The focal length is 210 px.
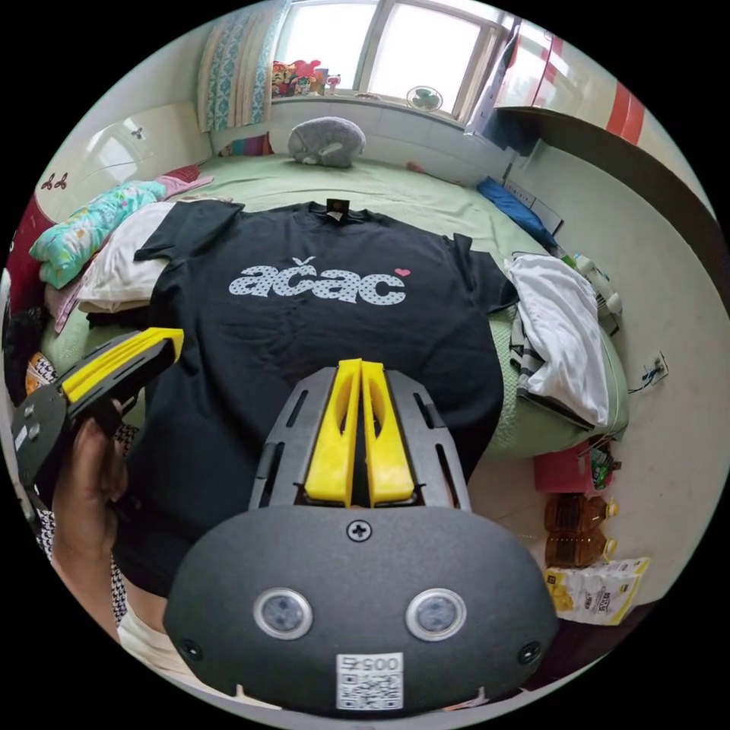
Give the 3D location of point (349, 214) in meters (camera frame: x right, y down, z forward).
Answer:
(-0.045, -0.382, 0.444)

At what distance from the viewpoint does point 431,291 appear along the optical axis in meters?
0.340

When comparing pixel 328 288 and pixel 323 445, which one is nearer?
pixel 323 445

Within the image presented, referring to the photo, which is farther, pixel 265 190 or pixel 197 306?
pixel 265 190

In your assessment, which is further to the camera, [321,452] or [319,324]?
[319,324]

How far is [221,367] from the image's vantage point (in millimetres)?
232

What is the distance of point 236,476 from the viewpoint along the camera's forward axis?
181 millimetres

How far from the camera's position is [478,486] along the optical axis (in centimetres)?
65.3

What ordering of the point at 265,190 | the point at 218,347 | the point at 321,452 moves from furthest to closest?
the point at 265,190, the point at 218,347, the point at 321,452

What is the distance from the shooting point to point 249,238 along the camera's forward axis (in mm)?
351

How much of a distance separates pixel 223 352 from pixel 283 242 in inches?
10.28

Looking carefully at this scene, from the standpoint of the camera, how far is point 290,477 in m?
0.061

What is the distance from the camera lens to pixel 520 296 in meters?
0.336

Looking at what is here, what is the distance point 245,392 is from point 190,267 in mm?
274

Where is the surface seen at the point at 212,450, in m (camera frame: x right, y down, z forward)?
(-0.171, 0.090, 0.187)

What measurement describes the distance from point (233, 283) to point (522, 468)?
1.139 metres

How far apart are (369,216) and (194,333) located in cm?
46.4

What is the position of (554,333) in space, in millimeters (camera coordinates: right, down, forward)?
(304, -58, 262)

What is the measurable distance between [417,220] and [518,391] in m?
0.501

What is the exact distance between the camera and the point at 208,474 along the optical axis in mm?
173

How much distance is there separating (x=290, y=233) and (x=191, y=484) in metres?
0.462

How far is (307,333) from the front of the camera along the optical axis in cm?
26.9

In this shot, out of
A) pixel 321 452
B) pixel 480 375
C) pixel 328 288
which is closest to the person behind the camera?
pixel 321 452
